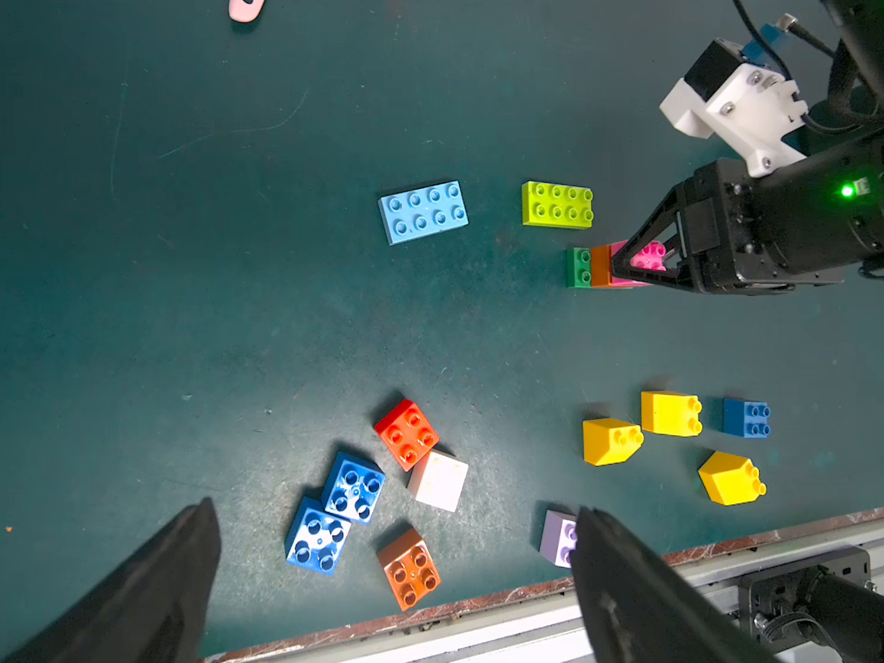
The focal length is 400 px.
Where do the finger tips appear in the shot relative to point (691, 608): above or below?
Above.
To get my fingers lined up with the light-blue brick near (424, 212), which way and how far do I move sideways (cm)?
Right 2.0 cm.
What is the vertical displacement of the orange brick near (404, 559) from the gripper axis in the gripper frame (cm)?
Down 17.4 cm.
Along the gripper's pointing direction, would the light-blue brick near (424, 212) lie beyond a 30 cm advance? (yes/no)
No.
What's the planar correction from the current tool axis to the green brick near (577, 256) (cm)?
Right 14.8 cm and down 2.2 cm.
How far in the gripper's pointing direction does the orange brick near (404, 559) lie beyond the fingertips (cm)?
10.6 cm.
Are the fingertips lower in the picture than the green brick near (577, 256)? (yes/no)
Yes.
